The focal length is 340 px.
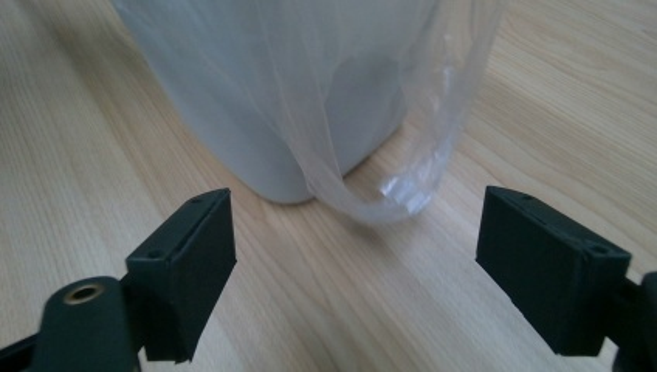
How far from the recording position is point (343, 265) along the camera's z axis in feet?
0.49

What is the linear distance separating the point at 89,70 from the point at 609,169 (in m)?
0.32

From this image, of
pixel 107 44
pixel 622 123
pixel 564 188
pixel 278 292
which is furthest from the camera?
pixel 107 44

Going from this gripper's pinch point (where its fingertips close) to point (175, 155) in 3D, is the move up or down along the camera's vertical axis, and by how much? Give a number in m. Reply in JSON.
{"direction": "up", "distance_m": 0.023}

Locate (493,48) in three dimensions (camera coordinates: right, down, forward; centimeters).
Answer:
(11.4, -9.4, 23.0)

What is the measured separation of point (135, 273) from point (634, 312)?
0.284 ft

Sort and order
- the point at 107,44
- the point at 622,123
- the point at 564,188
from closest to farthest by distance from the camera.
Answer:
the point at 564,188 → the point at 622,123 → the point at 107,44

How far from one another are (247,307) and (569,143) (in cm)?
18.8

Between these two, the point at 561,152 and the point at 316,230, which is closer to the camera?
the point at 316,230

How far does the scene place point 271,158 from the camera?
0.14 m

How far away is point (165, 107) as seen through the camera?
0.20 metres

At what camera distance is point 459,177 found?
173mm

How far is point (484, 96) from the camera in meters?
0.20

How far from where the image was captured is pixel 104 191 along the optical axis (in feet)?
0.56

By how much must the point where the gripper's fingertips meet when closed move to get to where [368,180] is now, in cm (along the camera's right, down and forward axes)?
(1.2, -0.9, 6.0)

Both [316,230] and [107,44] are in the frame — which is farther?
[107,44]

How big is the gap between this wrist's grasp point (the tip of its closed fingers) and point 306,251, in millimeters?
49

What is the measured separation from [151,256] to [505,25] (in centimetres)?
27.7

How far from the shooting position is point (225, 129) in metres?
0.14

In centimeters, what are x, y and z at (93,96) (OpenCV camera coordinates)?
(-14.7, -5.6, 21.0)

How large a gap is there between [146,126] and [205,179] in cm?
5.7

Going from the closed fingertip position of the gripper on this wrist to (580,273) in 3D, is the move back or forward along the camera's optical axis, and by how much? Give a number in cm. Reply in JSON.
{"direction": "back", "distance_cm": 5.1}

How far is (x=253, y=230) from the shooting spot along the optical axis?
15.8cm

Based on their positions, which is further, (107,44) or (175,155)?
(107,44)

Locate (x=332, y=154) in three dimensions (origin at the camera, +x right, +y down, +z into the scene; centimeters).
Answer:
(0.2, -1.4, 15.2)

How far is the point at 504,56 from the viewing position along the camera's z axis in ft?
0.74

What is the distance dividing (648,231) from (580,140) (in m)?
0.06
